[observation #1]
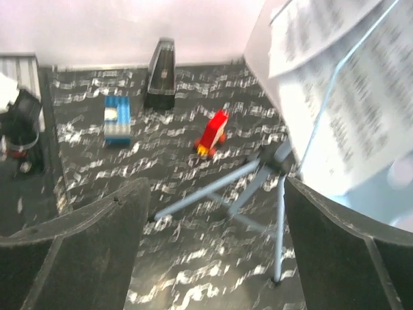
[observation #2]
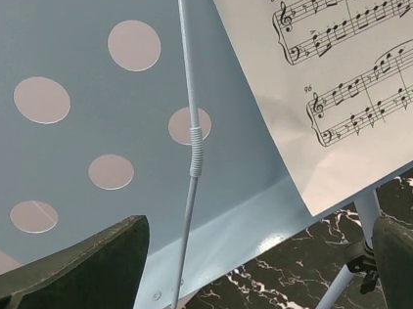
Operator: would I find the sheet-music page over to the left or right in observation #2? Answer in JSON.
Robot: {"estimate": "right"}
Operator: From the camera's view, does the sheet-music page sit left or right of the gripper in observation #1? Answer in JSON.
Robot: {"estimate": "right"}
